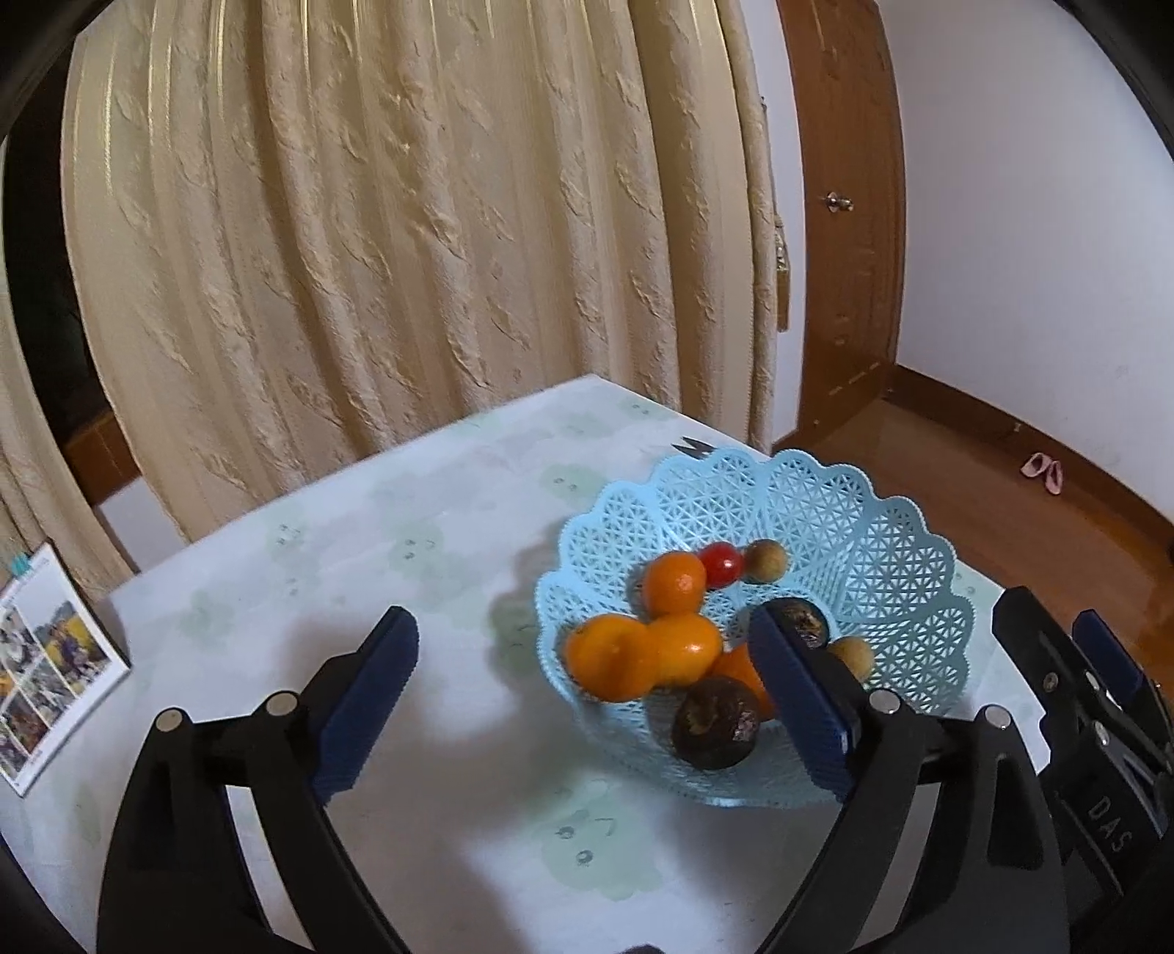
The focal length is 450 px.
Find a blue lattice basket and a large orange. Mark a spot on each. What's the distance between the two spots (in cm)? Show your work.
Blue lattice basket: pixel (866, 558), depth ~ 22.5 cm
Large orange: pixel (674, 577), depth ~ 22.3 cm
Difference in the image plane ~ 12.0 cm
Depth difference = 22.5 - 22.3 = 0.2 cm
Total distance = sqrt(difference in the image plane**2 + depth difference**2) = sqrt(12.0**2 + 0.2**2) = 12.0 cm
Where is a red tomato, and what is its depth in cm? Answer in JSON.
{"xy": [719, 558], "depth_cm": 24.5}
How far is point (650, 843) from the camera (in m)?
0.146
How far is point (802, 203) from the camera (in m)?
1.030
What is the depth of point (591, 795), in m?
0.169
